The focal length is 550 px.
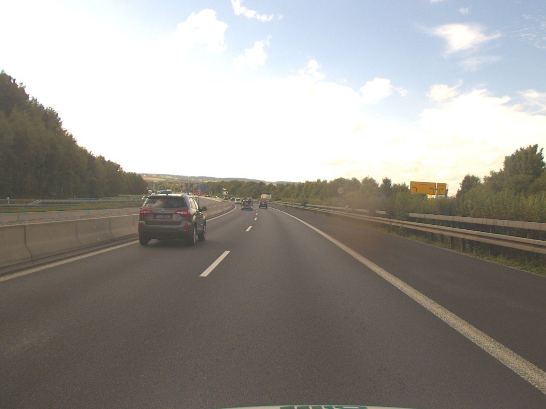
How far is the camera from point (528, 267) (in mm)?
14398

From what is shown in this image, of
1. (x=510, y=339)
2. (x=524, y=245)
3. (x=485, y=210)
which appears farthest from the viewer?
(x=485, y=210)

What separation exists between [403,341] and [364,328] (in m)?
0.77

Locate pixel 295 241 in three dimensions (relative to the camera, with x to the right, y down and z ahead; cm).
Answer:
(90, 141, 2186)

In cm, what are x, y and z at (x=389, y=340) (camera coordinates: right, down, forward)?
(131, 146, 614)

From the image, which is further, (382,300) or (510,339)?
(382,300)

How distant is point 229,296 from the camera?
9233 millimetres

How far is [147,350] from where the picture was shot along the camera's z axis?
5.83 meters

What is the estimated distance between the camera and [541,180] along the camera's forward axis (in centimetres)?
7752

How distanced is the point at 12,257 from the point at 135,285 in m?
4.42

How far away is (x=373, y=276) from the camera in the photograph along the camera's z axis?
38.6 ft

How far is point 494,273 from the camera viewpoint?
12250mm

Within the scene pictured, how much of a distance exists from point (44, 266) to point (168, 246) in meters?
6.36

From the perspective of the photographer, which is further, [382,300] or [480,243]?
[480,243]

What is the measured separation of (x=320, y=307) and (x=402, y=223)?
21668 mm

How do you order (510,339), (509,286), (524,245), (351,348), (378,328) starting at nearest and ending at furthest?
(351,348)
(510,339)
(378,328)
(509,286)
(524,245)

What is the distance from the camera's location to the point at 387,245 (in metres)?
20.3

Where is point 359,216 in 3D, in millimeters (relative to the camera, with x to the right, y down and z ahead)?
(6760, 899, 42834)

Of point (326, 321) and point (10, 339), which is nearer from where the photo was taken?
point (10, 339)

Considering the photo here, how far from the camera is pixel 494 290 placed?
392 inches

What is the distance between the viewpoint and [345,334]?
255 inches

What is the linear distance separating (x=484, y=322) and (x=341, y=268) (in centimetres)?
617

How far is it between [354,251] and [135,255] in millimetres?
6901
